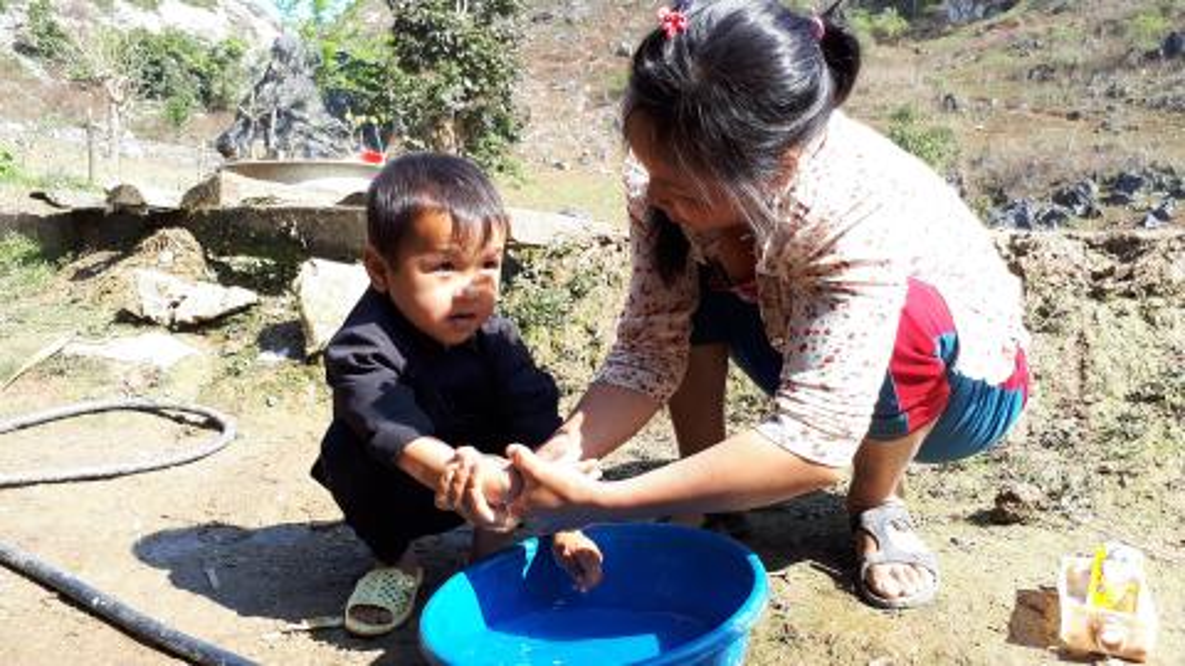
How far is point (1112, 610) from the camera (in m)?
1.704
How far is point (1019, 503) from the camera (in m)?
2.258
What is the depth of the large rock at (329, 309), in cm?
342.6
